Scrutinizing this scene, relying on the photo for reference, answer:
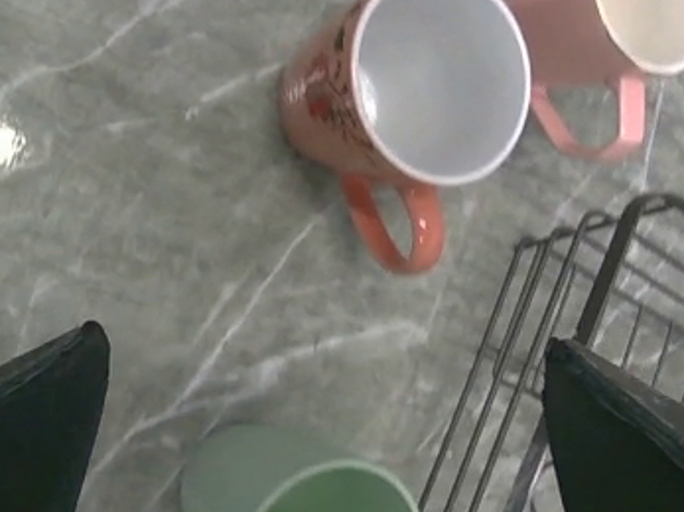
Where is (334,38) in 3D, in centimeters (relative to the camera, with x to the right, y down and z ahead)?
(-0.3, -8.0, 28.5)

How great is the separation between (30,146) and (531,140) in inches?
10.48

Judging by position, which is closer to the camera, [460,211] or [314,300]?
[314,300]

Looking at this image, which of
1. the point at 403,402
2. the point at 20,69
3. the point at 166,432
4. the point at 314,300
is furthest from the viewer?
the point at 403,402

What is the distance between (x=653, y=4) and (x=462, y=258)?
0.16 m

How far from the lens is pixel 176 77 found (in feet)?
1.13

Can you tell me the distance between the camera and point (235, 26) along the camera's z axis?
35.6cm

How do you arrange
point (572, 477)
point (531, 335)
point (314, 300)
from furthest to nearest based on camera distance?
point (531, 335), point (314, 300), point (572, 477)

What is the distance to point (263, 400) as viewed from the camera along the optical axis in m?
0.37

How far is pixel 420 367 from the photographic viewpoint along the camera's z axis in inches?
16.23

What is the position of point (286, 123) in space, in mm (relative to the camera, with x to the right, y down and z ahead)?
(-25, -61, 354)

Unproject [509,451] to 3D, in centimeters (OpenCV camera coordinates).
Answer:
(9.7, 11.3, 44.3)

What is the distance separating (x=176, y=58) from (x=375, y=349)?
0.17 m

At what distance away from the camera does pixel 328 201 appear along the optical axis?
15.04 inches

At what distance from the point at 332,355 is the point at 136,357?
0.318 ft

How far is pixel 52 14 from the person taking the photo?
0.32 meters

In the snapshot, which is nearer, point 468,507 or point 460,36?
point 460,36

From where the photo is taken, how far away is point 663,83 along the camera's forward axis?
0.49 metres

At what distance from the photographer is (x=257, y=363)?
36.9 centimetres

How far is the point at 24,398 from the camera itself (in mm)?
114

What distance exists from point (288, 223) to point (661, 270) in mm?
263

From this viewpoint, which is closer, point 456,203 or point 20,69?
point 20,69

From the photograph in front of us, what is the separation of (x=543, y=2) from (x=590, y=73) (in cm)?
3.8
